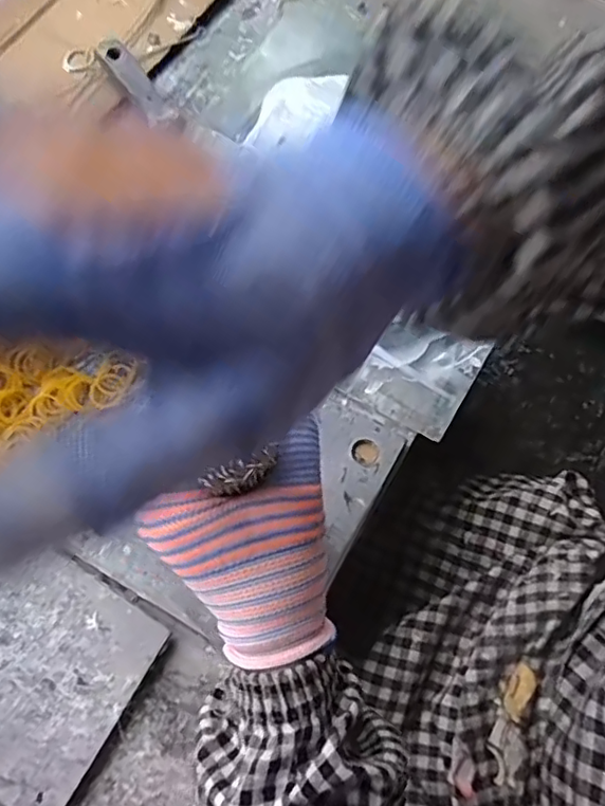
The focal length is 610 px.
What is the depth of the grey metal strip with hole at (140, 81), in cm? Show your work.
Opposite edges: (101, 42), (168, 121)
Real span ≈ 9.8 cm
Span in the image = √((168 - 101)² + (121 - 42)²) = 104 px
Depth = focal length · real span / span in the image = 610 · 9.8 / 104 = 57.5 cm
